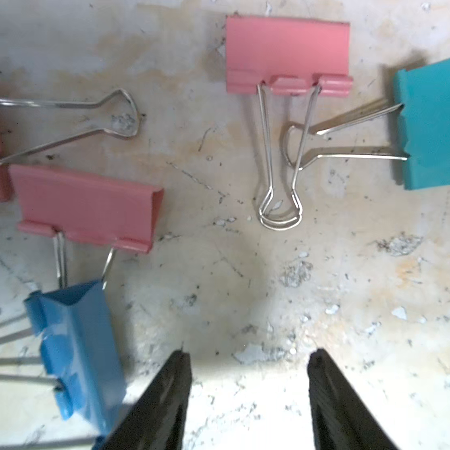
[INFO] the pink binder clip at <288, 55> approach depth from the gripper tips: 59 millimetres.
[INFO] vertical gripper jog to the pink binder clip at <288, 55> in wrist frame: Up: 90 millimetres.
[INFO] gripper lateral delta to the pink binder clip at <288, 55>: Right: 13 millimetres.
